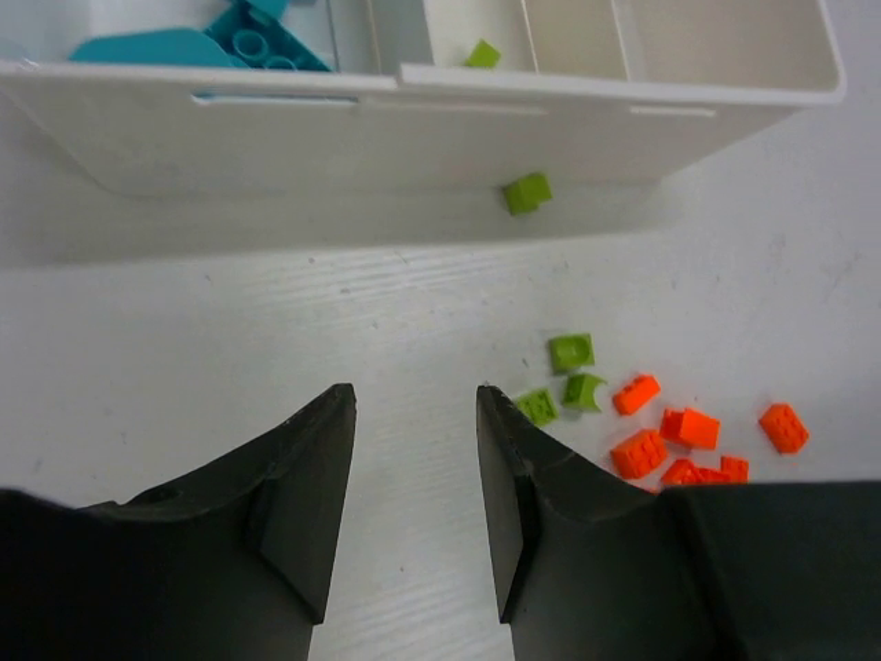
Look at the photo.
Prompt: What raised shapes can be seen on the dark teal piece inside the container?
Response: Round, ring-like studs

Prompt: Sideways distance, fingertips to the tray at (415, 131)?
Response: The lateral move that lines the hand up with the tray at (415, 131) is 0.4 centimetres left.

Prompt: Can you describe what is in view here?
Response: Two black gripper fingers point over a pale surface with small lime-green and orange toy bricks on the right. A white container with compartments is at the top, holding some teal pieces and a green one.

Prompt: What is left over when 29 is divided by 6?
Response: The remainder is 5.

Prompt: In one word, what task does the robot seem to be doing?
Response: Sorting

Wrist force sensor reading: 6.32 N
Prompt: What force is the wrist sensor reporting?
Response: The wrist sensor is reporting a force of 6.32 N.

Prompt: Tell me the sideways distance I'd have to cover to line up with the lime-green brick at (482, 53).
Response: Taken left-right from the claw, the lime-green brick at (482, 53) is located 2.5 centimetres right.

